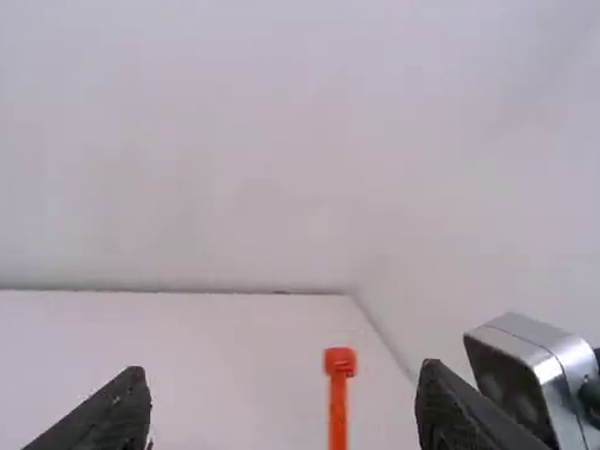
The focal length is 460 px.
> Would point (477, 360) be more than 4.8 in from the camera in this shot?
Yes.
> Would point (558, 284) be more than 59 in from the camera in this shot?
No.
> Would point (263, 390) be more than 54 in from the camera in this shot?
No.
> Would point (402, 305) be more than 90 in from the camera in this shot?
No.
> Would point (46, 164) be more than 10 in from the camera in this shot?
Yes.
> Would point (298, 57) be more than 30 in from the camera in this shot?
No.
